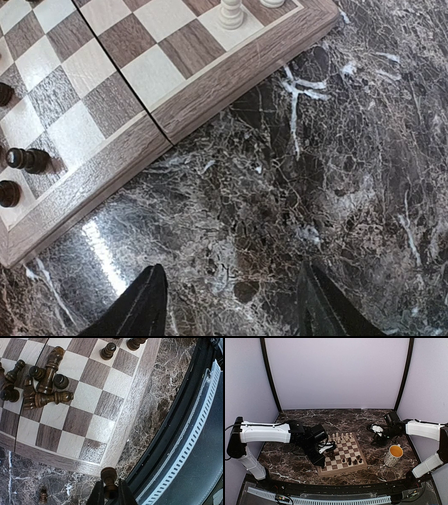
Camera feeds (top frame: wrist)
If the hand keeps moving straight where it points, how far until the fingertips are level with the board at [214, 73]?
About 4.0 inches.

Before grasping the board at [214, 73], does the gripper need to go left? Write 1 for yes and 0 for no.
1

